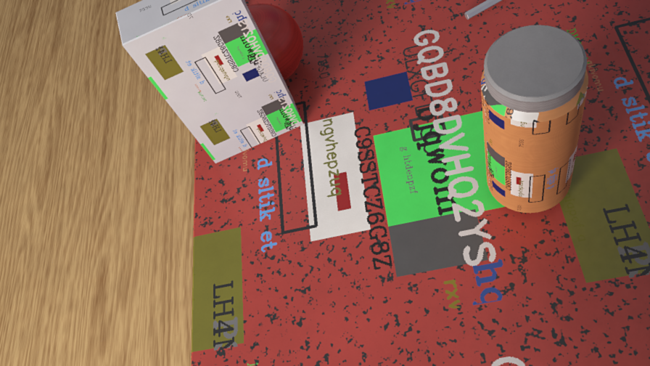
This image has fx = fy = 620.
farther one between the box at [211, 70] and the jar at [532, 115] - the box
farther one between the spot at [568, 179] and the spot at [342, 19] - the spot at [342, 19]
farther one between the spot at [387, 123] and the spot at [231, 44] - the spot at [387, 123]
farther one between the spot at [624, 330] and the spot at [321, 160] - the spot at [321, 160]
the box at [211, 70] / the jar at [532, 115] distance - 25.5 centimeters
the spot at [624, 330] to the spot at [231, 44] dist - 35.7 centimeters
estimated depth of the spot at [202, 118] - 53.9 centimeters
